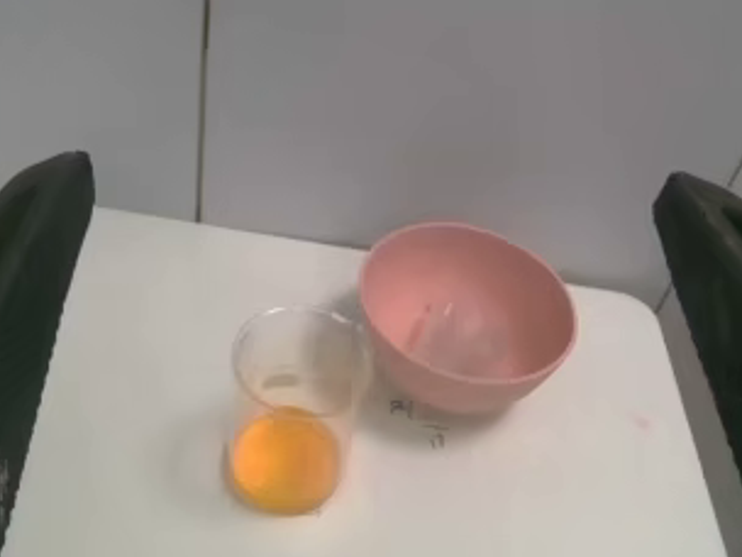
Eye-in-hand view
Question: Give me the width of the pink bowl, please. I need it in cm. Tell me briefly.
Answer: Somewhere near 14.0 centimetres.

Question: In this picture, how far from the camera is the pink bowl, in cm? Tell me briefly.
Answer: Looks like 59.7 centimetres.

